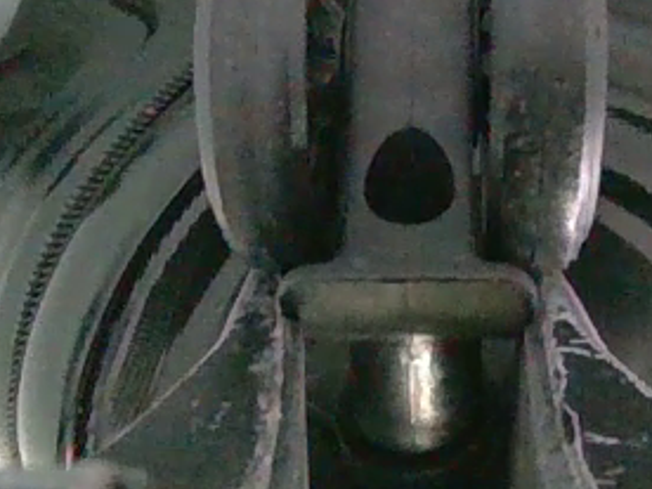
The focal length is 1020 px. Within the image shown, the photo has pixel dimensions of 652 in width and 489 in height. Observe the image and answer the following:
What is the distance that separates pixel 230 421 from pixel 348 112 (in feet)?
0.159

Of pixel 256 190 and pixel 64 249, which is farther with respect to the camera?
pixel 64 249

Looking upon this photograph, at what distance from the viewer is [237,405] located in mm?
91

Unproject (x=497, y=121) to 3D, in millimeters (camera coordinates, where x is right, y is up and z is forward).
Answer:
(19, 14, 109)

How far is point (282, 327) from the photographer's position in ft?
0.360

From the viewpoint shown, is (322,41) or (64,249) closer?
(322,41)

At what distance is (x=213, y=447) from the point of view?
8.2 centimetres

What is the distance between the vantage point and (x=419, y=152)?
0.401ft

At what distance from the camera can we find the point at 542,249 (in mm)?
114

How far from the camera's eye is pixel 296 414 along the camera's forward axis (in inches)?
3.63

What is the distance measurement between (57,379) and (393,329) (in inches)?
3.33

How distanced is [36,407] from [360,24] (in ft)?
0.317

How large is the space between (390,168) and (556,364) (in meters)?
0.036

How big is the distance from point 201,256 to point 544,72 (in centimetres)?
7.9

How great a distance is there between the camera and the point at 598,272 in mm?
165

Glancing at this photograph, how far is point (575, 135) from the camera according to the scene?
0.358 ft

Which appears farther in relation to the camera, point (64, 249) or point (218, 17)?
point (64, 249)

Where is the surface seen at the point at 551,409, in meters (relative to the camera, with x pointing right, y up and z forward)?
(0.020, -0.014, 0.087)

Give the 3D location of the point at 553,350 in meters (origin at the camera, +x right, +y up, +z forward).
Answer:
(0.023, -0.011, 0.101)

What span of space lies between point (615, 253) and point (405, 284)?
65mm

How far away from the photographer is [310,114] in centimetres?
11.4
